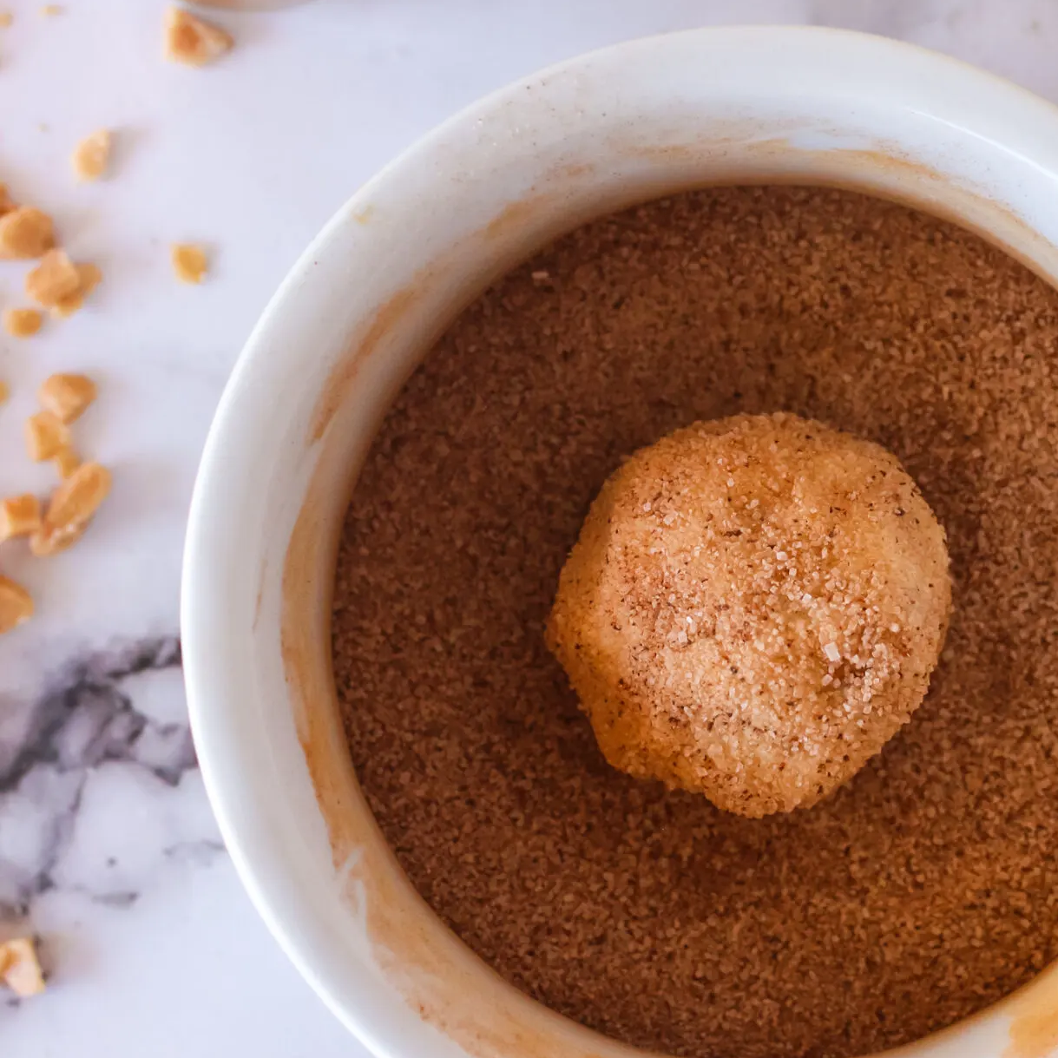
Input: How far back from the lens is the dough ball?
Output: 8.9 in
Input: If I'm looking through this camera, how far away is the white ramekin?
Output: 9.0 in
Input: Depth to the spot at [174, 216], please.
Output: 9.9 in
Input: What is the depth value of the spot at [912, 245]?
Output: 9.4 in
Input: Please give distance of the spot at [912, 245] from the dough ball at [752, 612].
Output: 1.4 in
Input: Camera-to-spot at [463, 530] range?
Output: 9.4 in
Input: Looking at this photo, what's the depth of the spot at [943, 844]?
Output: 9.3 in
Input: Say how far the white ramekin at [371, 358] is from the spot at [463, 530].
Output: 0.7 in
